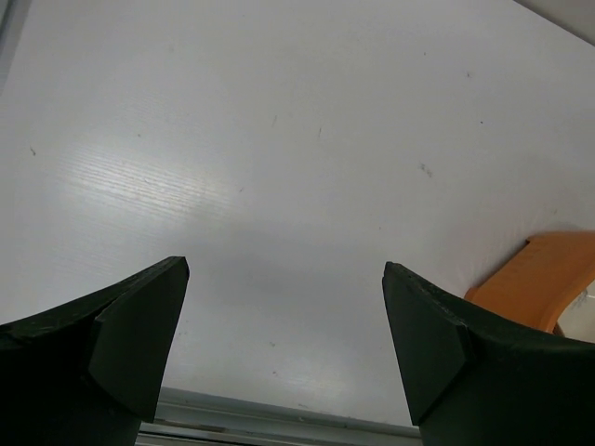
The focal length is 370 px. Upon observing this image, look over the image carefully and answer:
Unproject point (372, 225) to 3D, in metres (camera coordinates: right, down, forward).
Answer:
(0.108, -0.002, 0.527)

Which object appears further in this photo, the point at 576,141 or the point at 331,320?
the point at 576,141

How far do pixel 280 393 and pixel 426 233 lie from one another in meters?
0.31

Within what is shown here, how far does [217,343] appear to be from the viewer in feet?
1.57

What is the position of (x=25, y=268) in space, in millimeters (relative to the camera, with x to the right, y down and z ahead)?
(-315, 49, 418)

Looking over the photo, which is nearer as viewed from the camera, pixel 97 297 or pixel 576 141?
pixel 97 297

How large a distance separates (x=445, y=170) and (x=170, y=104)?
403mm

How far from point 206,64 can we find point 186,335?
0.35m

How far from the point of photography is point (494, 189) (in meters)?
0.58

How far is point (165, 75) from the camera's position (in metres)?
0.45

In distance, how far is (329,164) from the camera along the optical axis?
1.662 ft

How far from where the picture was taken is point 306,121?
1.627ft

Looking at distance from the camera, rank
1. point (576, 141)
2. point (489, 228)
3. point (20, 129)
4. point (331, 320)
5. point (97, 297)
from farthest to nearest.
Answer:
point (576, 141)
point (489, 228)
point (331, 320)
point (20, 129)
point (97, 297)

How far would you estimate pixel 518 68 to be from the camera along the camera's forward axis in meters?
0.58

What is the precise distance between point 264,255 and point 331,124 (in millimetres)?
202

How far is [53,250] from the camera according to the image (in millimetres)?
425

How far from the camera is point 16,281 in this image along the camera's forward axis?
1.366ft
